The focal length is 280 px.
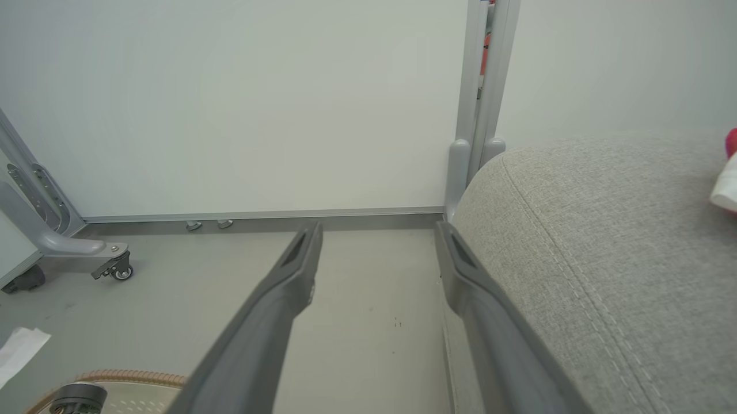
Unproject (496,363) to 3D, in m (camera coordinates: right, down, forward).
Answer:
(0.028, 0.035, 0.061)

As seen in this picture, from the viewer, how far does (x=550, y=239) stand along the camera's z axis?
7.20 inches

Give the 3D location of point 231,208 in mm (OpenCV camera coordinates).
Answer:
(-330, 6, 678)

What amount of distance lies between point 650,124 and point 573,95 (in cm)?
17.7

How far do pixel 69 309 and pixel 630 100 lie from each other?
1191mm

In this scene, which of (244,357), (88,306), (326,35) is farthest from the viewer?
(88,306)

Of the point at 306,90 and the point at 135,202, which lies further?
the point at 135,202

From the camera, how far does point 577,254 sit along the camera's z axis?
16.4cm

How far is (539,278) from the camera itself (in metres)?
0.173

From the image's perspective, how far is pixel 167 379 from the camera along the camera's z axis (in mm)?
290

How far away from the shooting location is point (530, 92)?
0.501 meters

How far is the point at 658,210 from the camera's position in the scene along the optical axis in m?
0.162

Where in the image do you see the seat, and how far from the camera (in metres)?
(604, 248), 0.158 metres

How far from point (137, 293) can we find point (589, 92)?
98.1cm

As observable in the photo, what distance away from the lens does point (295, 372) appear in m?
0.436

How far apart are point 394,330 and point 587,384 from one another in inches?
15.22

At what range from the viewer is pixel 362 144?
0.572m
